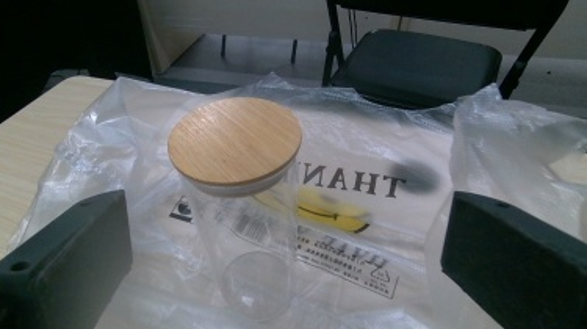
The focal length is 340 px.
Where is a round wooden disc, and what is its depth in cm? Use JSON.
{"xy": [235, 140], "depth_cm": 16.8}
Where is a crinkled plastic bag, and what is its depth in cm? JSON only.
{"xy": [357, 321], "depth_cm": 24.2}
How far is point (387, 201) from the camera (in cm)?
27.1
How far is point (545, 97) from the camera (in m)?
1.505
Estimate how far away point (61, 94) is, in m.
0.530
